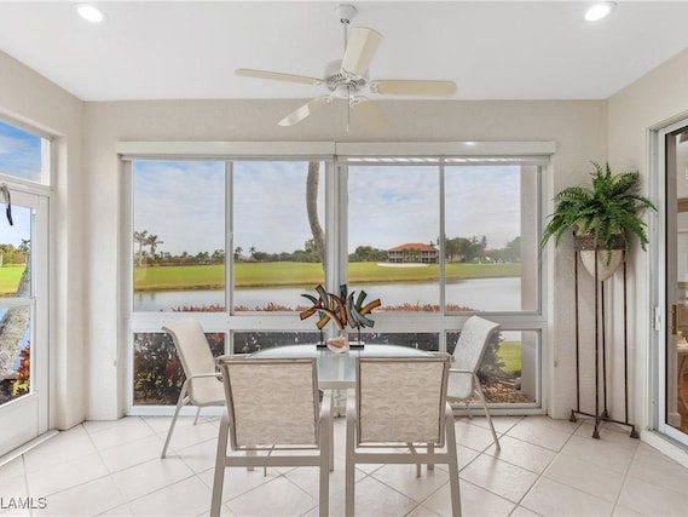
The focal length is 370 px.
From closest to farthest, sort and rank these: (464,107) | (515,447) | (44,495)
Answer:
1. (44,495)
2. (515,447)
3. (464,107)

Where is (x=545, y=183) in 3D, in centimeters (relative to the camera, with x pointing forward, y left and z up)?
(322, -179, 66)

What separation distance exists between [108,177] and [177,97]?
35.8 inches

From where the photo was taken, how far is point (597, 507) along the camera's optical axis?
200 cm

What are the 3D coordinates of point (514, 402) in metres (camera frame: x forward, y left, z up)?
(3.27, -1.54, -1.30)

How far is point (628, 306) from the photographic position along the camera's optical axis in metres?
2.91

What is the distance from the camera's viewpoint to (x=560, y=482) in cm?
223

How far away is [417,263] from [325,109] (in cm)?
157

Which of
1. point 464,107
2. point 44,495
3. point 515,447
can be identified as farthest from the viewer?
point 464,107

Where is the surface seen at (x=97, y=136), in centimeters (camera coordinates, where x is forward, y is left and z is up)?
(319, 213, 105)

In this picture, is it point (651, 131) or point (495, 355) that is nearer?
point (651, 131)

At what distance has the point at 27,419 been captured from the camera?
2795mm

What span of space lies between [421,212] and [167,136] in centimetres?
232

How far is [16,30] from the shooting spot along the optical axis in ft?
7.40

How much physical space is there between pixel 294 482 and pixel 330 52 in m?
2.78

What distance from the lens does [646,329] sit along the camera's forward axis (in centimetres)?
273

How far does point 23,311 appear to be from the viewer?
280 cm

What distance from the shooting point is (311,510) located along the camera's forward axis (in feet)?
6.59

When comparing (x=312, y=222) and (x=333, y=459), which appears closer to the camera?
(x=333, y=459)

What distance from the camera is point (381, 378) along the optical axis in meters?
1.82

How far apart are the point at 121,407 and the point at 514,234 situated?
3.81 m

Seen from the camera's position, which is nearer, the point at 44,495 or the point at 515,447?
the point at 44,495

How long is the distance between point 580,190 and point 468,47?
1.43m
